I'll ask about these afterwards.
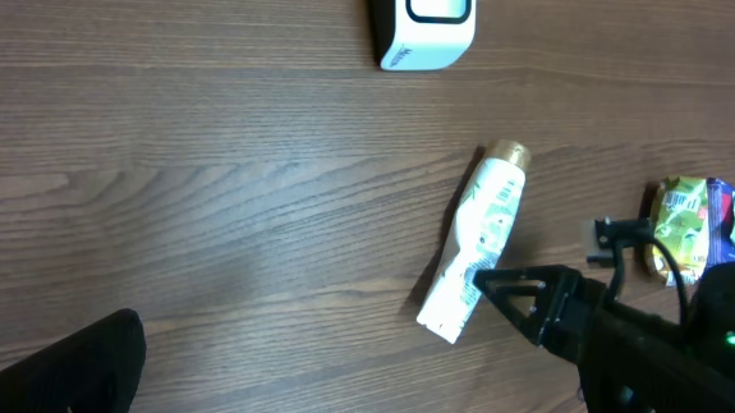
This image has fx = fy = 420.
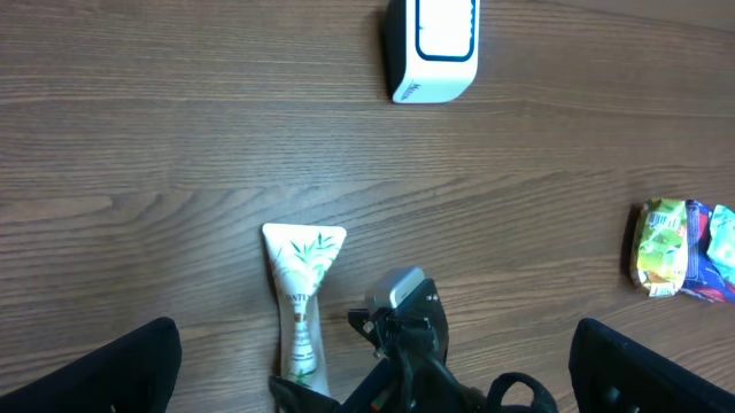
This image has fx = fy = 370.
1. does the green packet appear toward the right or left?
Right
